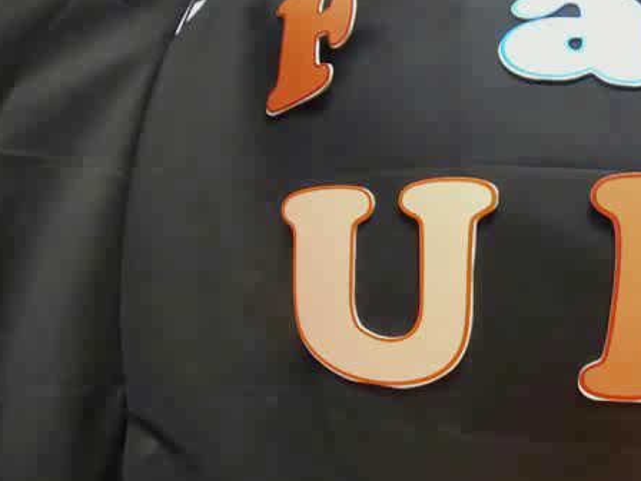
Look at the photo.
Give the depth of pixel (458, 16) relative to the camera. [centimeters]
about 61.6 cm
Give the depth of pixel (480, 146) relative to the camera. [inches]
about 22.1 in
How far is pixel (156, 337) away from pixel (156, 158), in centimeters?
about 33.8 cm
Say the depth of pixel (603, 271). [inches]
about 17.7 in
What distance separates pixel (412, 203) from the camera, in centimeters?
about 59.5 cm
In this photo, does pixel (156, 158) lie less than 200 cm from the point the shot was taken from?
yes
